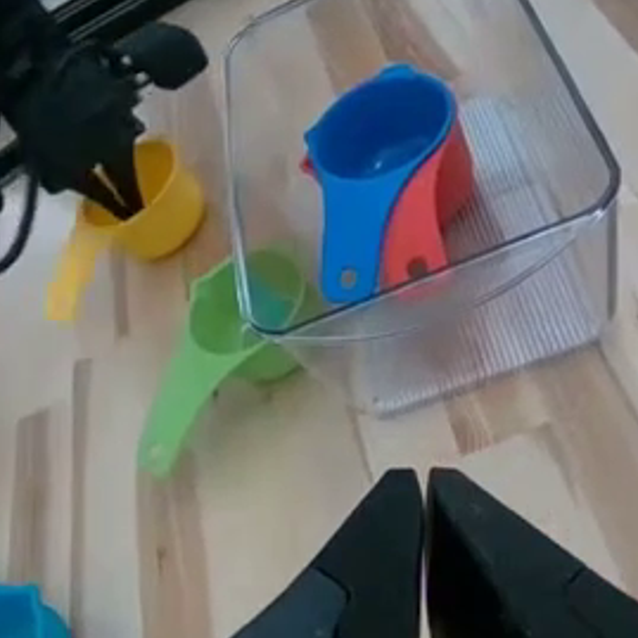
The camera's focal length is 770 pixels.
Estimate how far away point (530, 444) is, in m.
0.347
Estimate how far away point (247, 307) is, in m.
0.315
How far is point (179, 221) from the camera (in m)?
0.513
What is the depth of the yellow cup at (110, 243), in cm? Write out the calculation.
True size ≈ 12.7 cm
Edge pixels: (48, 306), (186, 169)
Size in pixels = √((186 - 48)² + (306 - 169)²) = 194 px
Distance from the camera = focal length × true size / size in pixels = 770 × 12.7 / 194 = 50.4 cm
